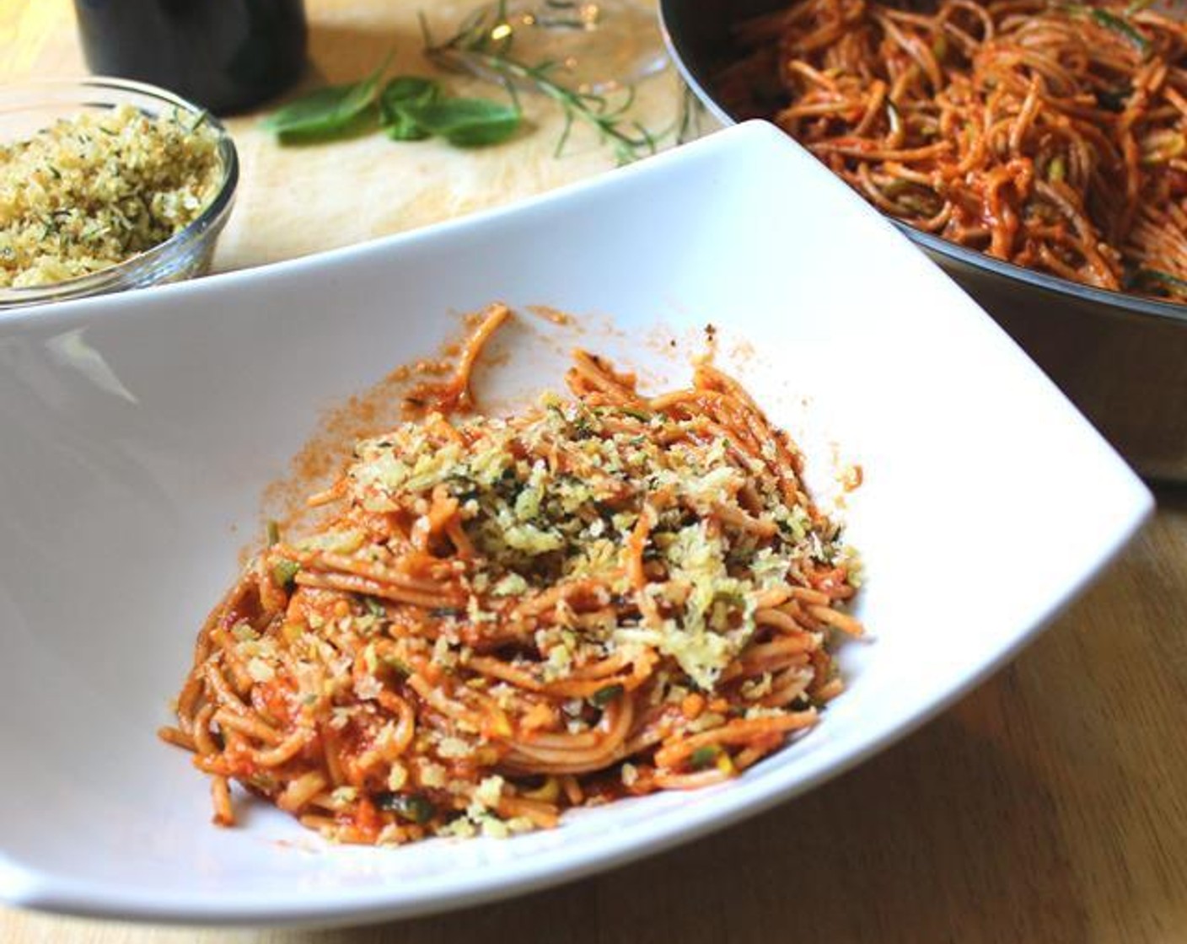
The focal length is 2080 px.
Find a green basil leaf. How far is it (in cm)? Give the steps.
Position in the image: (324, 109)
Edges: (268, 130), (386, 68)
Apparent size = √((386 − 268)² + (130 − 68)²) = 133 px
Actual size ≈ 4.3 cm
Distance = focal length × actual size / apparent size = 2080 × 4.3 / 133 = 67.2 cm
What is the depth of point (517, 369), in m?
0.502
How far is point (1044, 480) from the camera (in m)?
0.422
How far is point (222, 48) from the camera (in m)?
0.660
